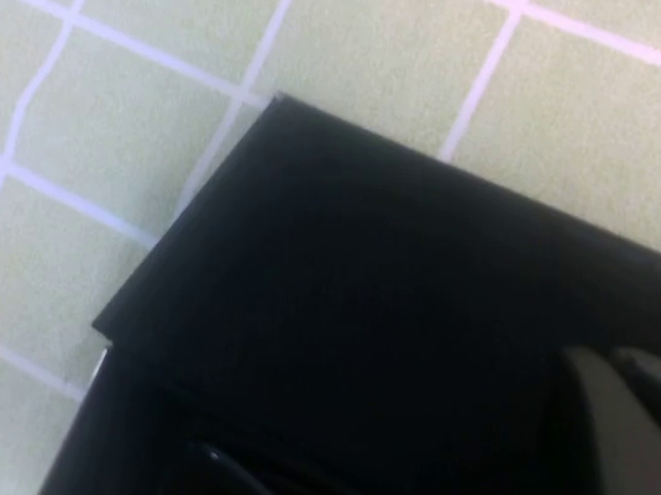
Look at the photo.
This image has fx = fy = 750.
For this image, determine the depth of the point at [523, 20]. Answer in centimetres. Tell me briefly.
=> The distance from the camera to the point at [523, 20] is 15.5 cm.
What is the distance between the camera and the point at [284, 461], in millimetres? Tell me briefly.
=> The point at [284, 461] appears at a camera distance of 129 mm.
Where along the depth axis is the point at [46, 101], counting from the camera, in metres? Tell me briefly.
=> The point at [46, 101] sits 0.183 m from the camera.
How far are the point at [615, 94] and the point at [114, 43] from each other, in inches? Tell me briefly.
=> The distance of the point at [615, 94] from the point at [114, 43] is about 4.4 in.
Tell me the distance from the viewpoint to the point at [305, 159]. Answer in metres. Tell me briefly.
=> The distance between the lens and the point at [305, 159] is 0.159 m.
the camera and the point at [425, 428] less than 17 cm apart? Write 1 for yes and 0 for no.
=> 1
